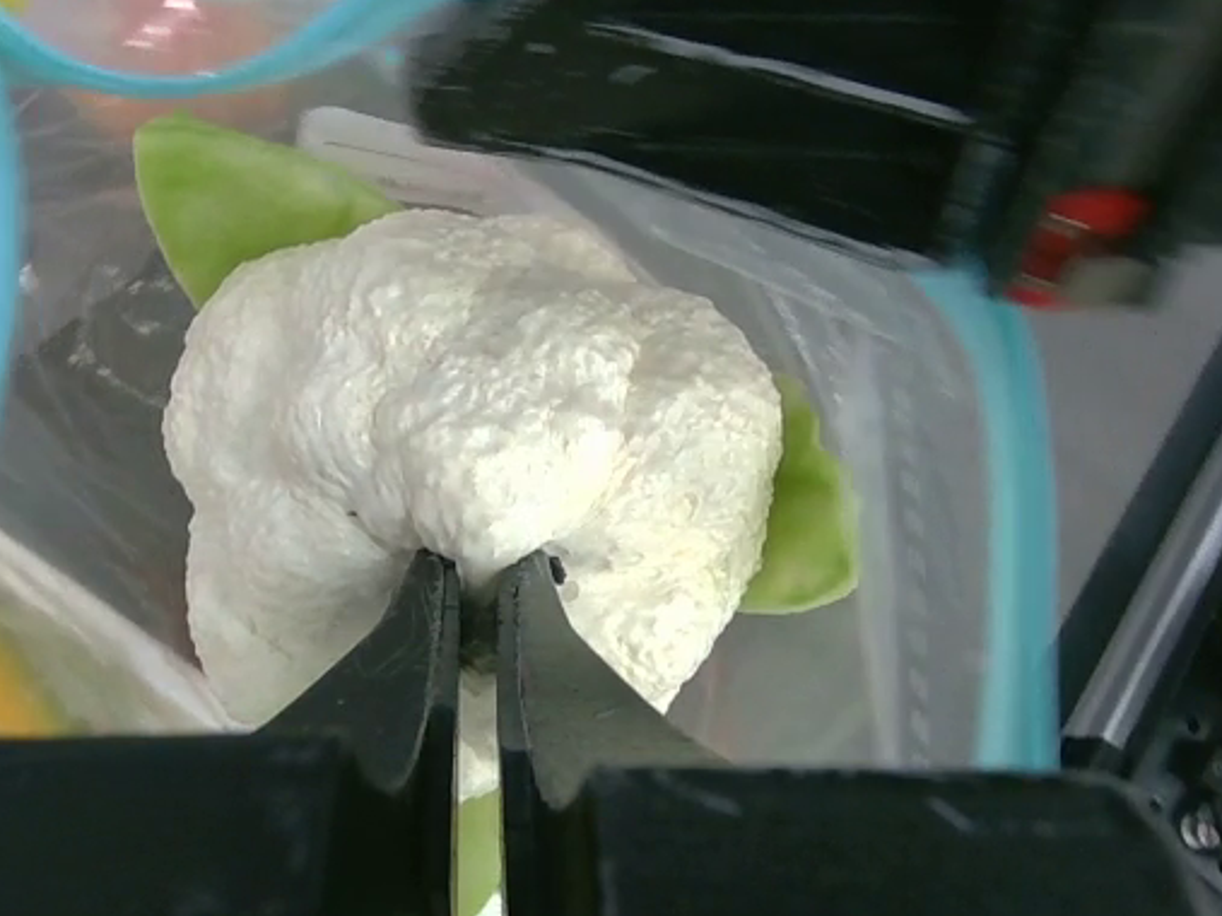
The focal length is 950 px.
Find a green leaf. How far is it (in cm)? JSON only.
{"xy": [230, 196], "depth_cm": 16.6}
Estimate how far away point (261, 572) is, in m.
0.15
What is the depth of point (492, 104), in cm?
13.1
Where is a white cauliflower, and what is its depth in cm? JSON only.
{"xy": [466, 389], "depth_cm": 13.9}
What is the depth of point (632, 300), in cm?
15.7
